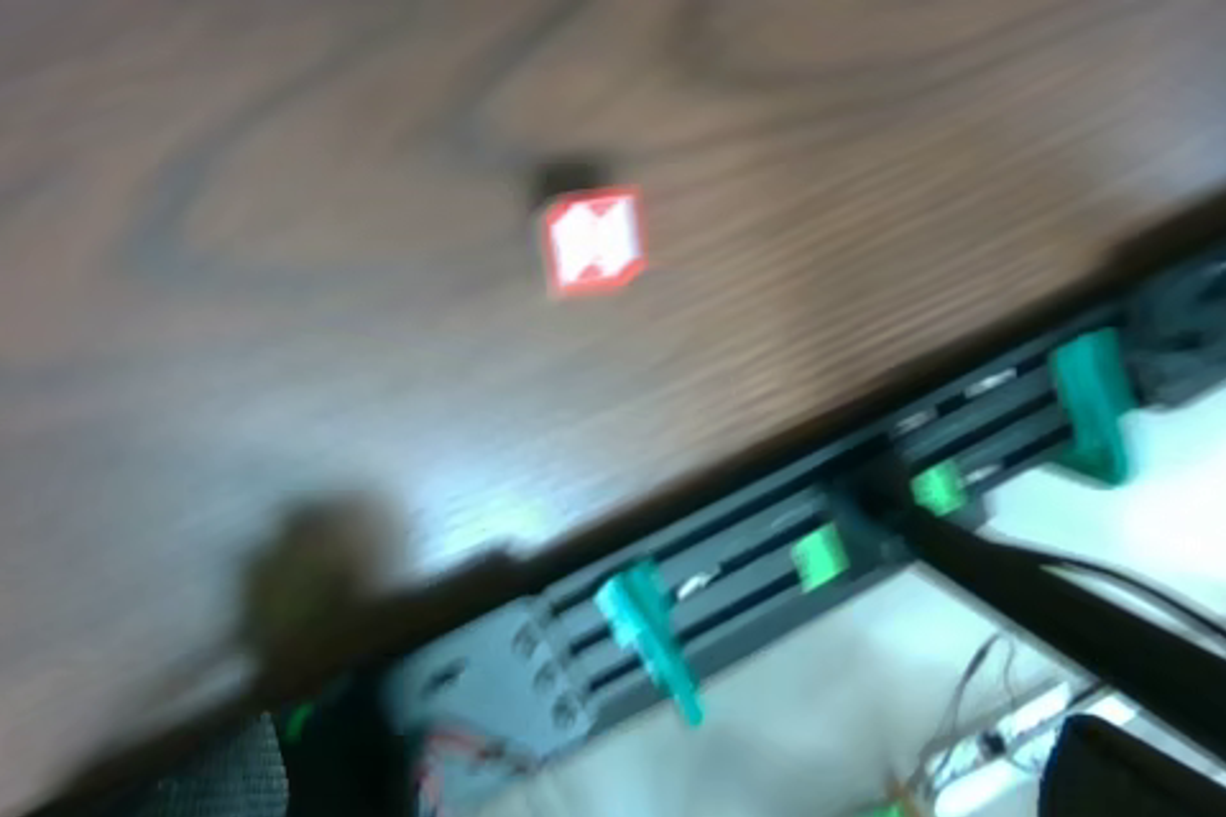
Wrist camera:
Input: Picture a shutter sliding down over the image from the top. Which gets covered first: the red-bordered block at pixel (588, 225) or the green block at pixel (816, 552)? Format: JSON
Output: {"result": "the red-bordered block"}
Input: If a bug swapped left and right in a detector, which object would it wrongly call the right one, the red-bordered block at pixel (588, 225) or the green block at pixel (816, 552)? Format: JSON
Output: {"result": "the red-bordered block"}
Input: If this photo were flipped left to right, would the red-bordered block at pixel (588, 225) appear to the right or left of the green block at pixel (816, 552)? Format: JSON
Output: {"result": "right"}
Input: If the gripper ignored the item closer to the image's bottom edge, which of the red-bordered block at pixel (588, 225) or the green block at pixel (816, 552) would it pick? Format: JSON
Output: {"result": "the red-bordered block"}
